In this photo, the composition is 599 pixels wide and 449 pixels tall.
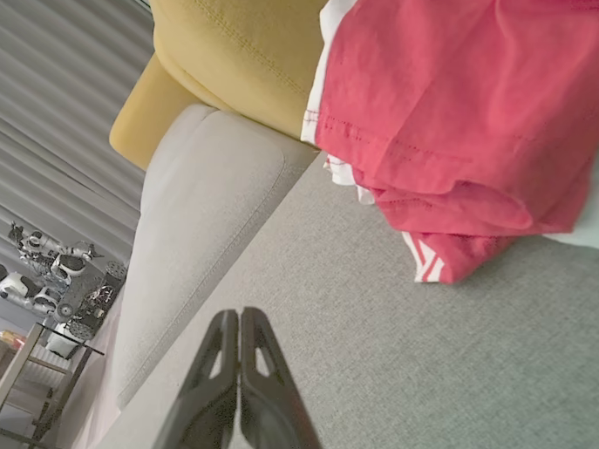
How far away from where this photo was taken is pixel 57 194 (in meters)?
3.535

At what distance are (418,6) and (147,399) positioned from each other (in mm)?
413

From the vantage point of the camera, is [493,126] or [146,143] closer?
[493,126]

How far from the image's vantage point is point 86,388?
235.4cm

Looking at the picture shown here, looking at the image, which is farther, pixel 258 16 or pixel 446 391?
pixel 258 16

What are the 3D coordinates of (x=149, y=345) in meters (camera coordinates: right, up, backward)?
(-0.247, -0.199, -0.668)

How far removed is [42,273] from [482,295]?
3850 millimetres

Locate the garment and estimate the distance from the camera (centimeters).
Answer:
(505,70), 18.2 centimeters

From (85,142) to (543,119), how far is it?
388.8cm

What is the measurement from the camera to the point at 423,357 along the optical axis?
0.641ft

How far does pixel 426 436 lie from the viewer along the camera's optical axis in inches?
6.78

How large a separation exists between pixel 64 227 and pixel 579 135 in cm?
408.5

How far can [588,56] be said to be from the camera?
0.507 ft

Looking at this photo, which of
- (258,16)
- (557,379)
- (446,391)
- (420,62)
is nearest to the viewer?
(557,379)

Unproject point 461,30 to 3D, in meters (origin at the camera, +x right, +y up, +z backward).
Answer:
(0.067, 0.081, -0.206)

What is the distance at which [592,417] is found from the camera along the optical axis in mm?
141

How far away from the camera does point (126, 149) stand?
2860 mm

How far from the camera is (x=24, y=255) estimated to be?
3278mm
